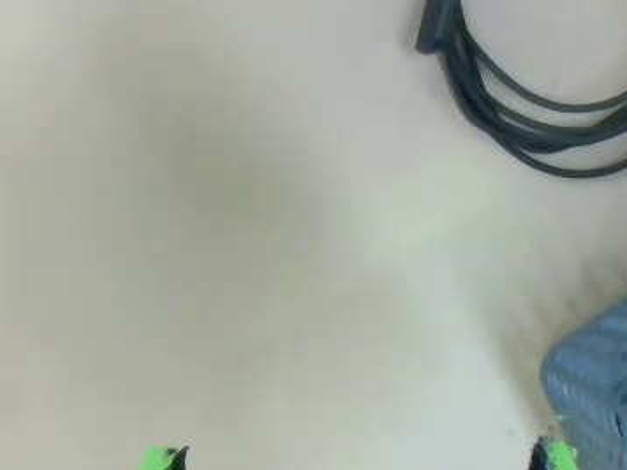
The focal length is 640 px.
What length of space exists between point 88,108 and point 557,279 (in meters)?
0.26

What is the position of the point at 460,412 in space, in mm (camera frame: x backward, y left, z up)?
(-315, -76, -92)

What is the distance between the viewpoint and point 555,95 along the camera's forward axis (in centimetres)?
31.6

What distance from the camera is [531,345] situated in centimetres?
31.5

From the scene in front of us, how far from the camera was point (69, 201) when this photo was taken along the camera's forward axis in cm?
31.7

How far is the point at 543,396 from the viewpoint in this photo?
31.5 cm

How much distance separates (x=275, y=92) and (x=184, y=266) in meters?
0.10

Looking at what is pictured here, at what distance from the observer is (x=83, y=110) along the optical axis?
31.7 centimetres

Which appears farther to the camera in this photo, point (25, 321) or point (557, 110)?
point (25, 321)

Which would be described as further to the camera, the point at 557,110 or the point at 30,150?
the point at 30,150

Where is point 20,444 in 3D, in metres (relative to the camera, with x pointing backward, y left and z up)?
(-0.317, 0.166, -0.113)

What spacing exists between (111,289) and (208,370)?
6.5 cm

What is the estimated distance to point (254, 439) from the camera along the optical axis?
316 mm

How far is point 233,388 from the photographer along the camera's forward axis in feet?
1.04

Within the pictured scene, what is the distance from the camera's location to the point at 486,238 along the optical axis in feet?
1.03

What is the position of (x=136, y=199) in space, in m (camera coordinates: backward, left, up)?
(-0.317, 0.090, 0.019)

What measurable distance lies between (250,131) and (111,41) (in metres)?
0.09

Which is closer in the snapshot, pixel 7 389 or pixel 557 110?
pixel 557 110

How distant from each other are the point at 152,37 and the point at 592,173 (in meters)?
0.24

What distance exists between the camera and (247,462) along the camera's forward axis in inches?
12.43

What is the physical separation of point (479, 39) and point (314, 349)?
18.2 cm
